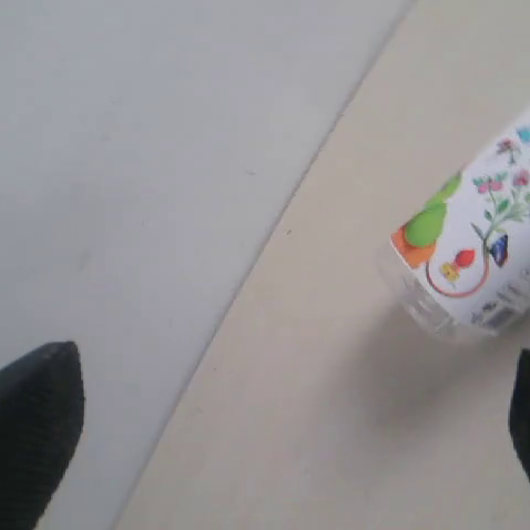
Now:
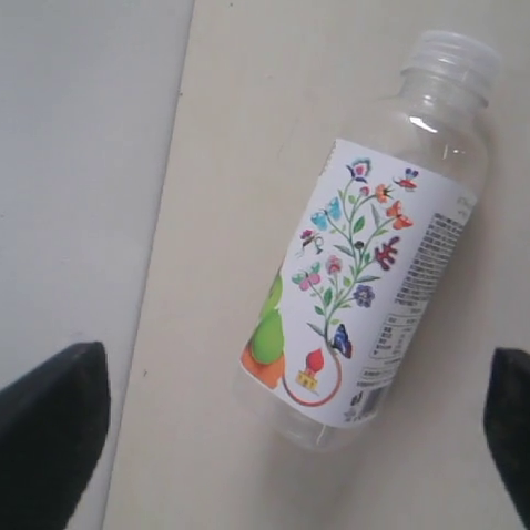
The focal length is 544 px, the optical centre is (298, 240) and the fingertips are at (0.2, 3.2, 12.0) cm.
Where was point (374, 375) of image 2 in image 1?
[515, 293]
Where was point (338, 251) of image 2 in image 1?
out of view
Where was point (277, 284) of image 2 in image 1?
[455, 181]
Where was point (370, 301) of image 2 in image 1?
out of view
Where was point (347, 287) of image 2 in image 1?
[527, 203]
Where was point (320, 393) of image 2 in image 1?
[458, 287]
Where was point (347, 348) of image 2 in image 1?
[502, 258]
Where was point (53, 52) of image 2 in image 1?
out of view
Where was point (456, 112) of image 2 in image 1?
out of view
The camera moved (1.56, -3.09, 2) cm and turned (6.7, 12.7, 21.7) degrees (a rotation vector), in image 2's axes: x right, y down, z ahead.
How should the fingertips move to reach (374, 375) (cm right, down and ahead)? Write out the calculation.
In image 1: (515, 293)
Lens distortion: small
Without the rotation = (515, 293) rotated by (-6.7, -12.7, -21.7) degrees = (404, 293)
Disparity in y = 293 − 375 = -82 px
Pixels from centre = 293 − 240 = 53 px
Depth = (focal length × move down − pixels from centre × move ahead) ÷ disparity = (544 × (-3.09) − 53 × 2) ÷ (-82) = (-1680.96 − 106) ÷ (-82) = -1786.96 ÷ (-82) = 21.8 cm
Right of the camera = (x − centre x) × depth ÷ focal length = (374 − 298) × 21.8 ÷ 544 = 3.0 cm
Down from the camera = (y − centre y) × depth ÷ focal length = (375 − 240) × 21.8 ÷ 544 = 5.4 cm
Offset = (right, down, depth) − fingertips = (3.0, 5.4, 21.8) − (0.2, 3.2, 12.0) = (2.8, 2.2, 9.8) cm
If I closed now, would that point be between the fingertips? no
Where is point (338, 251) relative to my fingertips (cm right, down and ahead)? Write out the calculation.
In image 1: out of view, so can't triangulate
Estimated depth ≈ 22.1 cm
Right of the camera = (x − centre x) × depth ÷ focal length = (338 − 298) × 22.1 ÷ 544 = 1.6 cm
Down from the camera = (y − centre y) × depth ÷ focal length = (251 − 240) × 22.1 ÷ 544 = 0.4 cm
Offset = (right, down, depth) − fingertips = (1.6, 0.4, 22.1) − (0.2, 3.2, 12.0) = (1.4, -2.8, 10.1) cm
If I closed now, would that point be between the fingertips? no
